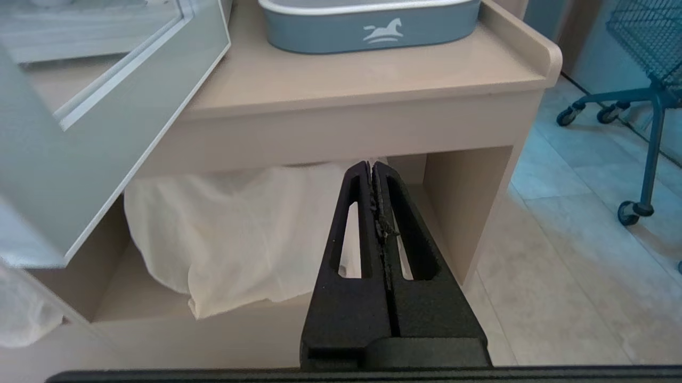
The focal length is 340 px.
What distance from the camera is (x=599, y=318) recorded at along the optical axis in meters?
1.089

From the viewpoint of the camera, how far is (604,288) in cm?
115.7

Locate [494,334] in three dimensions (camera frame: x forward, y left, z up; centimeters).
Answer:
(105.8, -47.4, -44.6)

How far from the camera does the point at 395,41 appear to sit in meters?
0.485

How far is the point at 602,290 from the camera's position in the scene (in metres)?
1.154

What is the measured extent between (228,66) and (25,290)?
0.690 m

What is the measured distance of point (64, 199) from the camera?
21.9cm

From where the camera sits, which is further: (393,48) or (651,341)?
(651,341)

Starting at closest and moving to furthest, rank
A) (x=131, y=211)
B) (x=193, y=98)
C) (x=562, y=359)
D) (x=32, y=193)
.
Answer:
(x=32, y=193)
(x=193, y=98)
(x=131, y=211)
(x=562, y=359)

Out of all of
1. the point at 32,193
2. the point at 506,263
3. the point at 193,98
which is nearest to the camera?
the point at 32,193

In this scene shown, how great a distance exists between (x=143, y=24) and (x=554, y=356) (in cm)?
127.2

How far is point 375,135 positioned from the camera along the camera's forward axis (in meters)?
0.452

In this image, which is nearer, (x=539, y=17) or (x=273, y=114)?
(x=273, y=114)

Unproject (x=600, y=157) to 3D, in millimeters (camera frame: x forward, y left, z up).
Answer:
(1606, -1222, 157)

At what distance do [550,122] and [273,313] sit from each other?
1758 millimetres

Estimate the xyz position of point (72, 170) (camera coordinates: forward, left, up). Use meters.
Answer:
(0.225, 0.178, 0.013)

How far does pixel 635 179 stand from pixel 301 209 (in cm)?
161.9

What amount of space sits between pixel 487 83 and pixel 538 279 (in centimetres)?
103.1

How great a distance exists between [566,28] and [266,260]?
7.841 ft

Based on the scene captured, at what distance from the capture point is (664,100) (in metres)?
1.208

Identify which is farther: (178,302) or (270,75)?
(178,302)

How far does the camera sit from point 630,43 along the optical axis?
1.456 meters

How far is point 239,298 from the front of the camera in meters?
0.733
